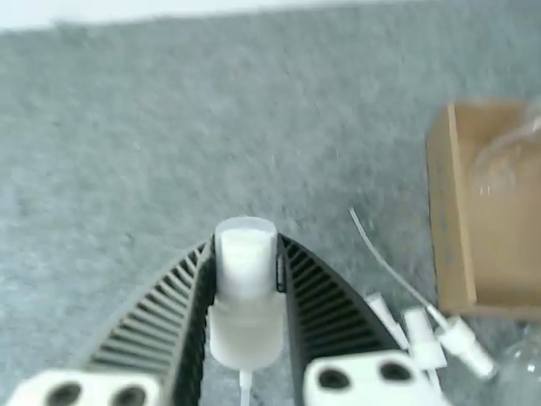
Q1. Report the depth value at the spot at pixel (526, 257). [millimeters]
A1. That's 345 millimeters.

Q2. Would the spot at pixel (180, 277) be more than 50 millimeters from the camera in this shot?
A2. Yes

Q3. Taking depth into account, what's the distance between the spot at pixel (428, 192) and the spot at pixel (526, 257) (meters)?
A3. roughly 0.101 meters

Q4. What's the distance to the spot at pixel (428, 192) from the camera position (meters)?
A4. 0.368 meters or so.

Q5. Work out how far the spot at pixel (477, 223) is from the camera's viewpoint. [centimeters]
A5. Roughly 36.0 centimeters from the viewpoint.

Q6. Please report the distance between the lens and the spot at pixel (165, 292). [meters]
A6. That's 0.105 meters.

